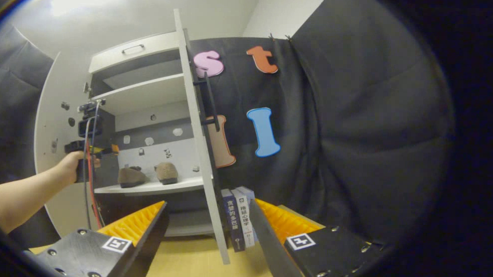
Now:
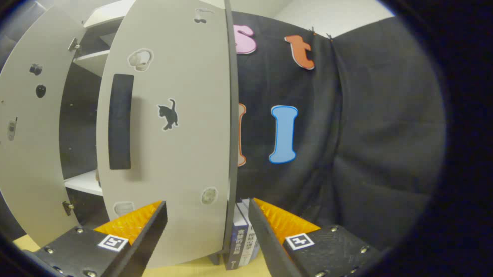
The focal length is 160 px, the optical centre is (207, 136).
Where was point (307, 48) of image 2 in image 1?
[268, 55]
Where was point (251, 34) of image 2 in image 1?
[217, 57]
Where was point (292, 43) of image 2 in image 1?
[253, 55]
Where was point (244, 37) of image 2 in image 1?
[212, 61]
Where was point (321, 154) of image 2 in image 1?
[306, 141]
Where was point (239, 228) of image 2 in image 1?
[227, 198]
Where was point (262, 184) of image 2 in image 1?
[256, 176]
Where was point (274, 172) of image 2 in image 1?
[265, 164]
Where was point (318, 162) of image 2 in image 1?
[305, 149]
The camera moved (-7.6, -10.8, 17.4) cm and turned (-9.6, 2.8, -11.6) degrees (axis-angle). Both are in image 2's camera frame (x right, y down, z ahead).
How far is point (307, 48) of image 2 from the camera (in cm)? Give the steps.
Same point in image 1: (268, 55)
Lens distortion: too large to triangulate
Depth by eye ≈ 71.5 cm
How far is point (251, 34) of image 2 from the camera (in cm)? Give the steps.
Same point in image 1: (217, 57)
Lens distortion: too large to triangulate
Depth by eye ≈ 66.2 cm
